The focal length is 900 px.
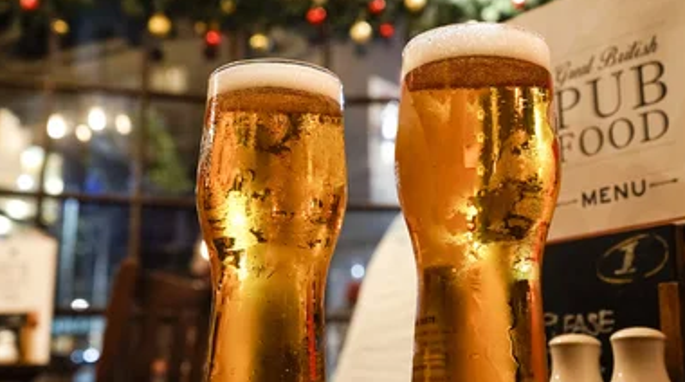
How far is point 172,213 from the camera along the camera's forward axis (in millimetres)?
4154

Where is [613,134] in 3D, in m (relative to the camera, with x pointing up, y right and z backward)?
(0.06, 0.27, -0.91)

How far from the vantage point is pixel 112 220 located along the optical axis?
4092mm

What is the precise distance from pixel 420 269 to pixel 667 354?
310 millimetres

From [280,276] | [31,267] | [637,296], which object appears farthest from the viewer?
[31,267]

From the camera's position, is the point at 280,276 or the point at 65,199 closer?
the point at 280,276

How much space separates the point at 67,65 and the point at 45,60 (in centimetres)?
10

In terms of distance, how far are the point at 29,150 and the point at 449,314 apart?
3.76 m

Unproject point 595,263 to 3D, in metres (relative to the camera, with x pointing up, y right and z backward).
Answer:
(-0.07, 0.25, -0.90)

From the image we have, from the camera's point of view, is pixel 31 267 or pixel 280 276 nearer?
pixel 280 276

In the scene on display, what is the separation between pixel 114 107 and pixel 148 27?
40cm

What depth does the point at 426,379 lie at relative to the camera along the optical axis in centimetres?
54

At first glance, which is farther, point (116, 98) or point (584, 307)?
point (116, 98)

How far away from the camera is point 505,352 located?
527 millimetres

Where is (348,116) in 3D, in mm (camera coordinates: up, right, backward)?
(361, 31, -4375)

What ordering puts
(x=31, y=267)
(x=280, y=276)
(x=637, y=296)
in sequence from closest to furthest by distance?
(x=280, y=276), (x=637, y=296), (x=31, y=267)

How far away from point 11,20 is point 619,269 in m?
3.65

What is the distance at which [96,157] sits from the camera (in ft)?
13.6

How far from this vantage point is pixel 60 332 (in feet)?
12.8

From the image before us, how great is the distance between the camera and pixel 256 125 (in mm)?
605

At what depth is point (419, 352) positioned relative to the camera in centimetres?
56

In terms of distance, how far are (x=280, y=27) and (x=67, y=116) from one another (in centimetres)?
105

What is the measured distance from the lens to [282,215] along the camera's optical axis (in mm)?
600
